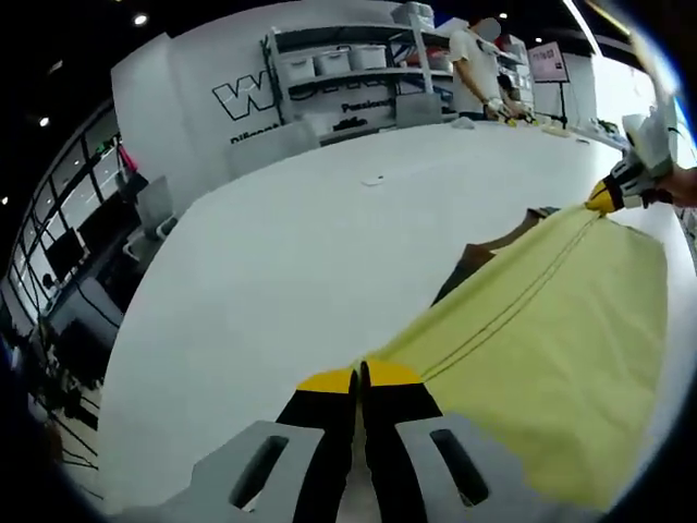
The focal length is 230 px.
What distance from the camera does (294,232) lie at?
0.28 metres

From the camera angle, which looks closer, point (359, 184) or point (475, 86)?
point (359, 184)

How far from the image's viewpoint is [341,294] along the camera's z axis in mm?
175

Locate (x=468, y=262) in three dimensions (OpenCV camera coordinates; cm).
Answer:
(9.0, 0.1, 16.5)

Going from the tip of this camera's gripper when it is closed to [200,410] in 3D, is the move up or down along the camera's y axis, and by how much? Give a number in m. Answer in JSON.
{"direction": "down", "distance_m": 0.052}

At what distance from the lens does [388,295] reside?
0.538 feet

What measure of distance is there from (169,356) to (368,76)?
10.037 ft

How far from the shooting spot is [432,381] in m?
0.10

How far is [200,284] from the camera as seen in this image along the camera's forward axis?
0.23 meters

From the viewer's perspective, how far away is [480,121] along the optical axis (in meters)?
1.04

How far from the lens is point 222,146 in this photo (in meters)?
1.88

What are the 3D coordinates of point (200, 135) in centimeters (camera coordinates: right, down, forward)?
(-153.0, -125.5, 168.2)

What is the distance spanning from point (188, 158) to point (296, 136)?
1620 mm

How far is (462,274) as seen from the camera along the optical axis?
15.7cm

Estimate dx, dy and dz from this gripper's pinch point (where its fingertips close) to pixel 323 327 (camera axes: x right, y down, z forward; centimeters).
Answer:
(-1.8, -0.5, 2.9)

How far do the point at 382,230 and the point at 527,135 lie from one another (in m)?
0.92

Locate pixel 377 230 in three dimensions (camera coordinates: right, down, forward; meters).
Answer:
(0.024, -0.032, 0.239)

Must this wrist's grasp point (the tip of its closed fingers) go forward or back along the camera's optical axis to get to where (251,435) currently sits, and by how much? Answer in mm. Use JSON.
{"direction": "back", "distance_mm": 75}

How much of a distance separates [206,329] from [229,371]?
0.06 meters

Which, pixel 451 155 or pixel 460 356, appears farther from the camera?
pixel 451 155

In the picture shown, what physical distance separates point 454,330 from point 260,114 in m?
2.59

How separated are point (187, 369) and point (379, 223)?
0.24 m

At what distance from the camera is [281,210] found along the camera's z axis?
1.144ft

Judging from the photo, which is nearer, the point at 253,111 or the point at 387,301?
the point at 387,301

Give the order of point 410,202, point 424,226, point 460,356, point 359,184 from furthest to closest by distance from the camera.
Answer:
point 359,184 → point 410,202 → point 424,226 → point 460,356

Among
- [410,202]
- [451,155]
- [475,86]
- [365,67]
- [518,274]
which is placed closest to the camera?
[518,274]

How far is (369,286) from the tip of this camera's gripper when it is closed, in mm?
62
